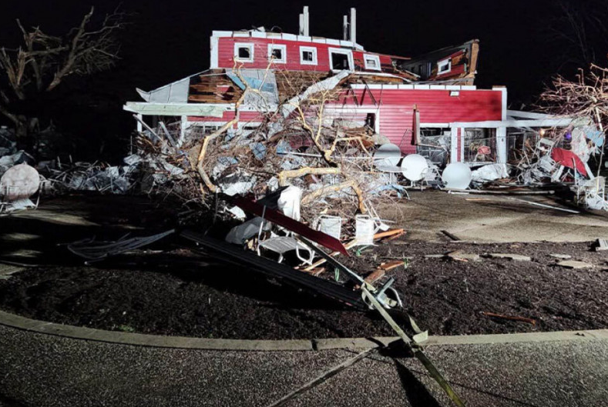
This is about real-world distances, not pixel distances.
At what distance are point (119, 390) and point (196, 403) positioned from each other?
488 mm

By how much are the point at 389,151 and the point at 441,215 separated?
8.07m

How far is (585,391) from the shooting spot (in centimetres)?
274

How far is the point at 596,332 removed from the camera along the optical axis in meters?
3.64

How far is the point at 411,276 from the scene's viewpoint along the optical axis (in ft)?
17.1

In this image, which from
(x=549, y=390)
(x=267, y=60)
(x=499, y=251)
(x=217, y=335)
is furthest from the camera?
(x=267, y=60)

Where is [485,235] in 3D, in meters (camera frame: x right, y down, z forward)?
(2.89, 0.52, 7.98)

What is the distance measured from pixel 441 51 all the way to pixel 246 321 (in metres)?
22.7

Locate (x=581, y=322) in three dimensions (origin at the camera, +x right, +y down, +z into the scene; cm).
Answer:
(217, 93, 388)

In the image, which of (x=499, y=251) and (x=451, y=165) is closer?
(x=499, y=251)

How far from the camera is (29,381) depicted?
2.98 m

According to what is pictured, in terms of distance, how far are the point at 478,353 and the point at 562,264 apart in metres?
3.08

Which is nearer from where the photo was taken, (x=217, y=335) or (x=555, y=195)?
(x=217, y=335)

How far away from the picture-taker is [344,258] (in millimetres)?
6031

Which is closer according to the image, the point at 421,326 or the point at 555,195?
the point at 421,326

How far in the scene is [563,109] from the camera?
712 centimetres

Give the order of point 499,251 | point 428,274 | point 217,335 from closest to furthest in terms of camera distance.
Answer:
point 217,335 → point 428,274 → point 499,251

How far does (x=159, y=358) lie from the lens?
130 inches

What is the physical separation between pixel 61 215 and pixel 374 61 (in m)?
17.3

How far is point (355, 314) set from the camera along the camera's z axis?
13.2ft

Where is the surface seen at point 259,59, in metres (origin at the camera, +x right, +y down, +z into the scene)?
(-1.87, -6.06, 21.43)

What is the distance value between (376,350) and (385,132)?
18177 millimetres

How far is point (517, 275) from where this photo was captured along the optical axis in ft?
17.3
